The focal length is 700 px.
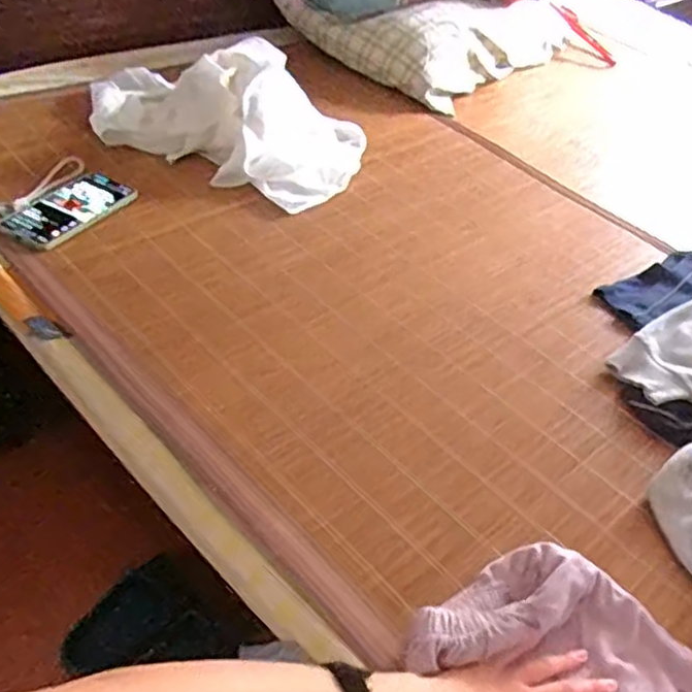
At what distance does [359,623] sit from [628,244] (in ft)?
2.257

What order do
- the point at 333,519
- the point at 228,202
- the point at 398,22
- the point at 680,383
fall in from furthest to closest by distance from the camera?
the point at 398,22
the point at 228,202
the point at 680,383
the point at 333,519

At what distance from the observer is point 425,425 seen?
0.729 meters

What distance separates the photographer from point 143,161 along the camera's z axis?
1043mm

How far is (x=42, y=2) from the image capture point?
3.926ft

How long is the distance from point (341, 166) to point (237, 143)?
15.4cm

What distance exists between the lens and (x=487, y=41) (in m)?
1.333

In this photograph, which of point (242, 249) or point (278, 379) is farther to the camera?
point (242, 249)

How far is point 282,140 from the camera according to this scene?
1.030 metres

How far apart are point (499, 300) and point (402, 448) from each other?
28.1cm

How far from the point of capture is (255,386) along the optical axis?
75.1 centimetres

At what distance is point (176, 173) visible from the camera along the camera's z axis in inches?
40.65

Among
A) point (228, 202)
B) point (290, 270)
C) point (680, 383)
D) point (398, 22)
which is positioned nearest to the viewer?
point (680, 383)

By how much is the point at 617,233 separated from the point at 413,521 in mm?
596

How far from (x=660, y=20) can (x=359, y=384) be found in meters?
1.389

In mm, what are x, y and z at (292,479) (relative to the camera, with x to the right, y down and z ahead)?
(-49, 125, 665)

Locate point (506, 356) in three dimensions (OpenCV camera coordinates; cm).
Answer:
(18.8, 1.2, 80.6)

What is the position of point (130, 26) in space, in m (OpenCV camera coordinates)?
(-0.397, -0.596, 1.400)

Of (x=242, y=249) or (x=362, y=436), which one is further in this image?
(x=242, y=249)

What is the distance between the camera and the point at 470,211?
1027mm

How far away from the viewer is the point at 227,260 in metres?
0.885

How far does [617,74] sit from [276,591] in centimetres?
131.6

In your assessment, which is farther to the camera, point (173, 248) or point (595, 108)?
point (595, 108)
